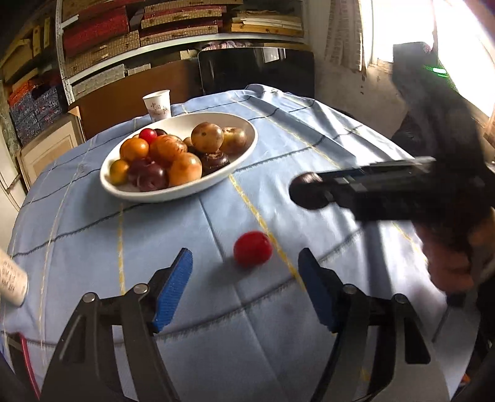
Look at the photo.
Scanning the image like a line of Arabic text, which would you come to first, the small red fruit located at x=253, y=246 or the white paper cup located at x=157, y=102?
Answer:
the small red fruit
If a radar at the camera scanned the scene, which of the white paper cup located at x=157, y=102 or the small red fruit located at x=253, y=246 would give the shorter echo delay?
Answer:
the small red fruit
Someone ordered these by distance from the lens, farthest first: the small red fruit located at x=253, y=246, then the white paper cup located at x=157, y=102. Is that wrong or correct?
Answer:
wrong
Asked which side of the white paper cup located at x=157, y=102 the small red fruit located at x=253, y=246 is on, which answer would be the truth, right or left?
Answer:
right
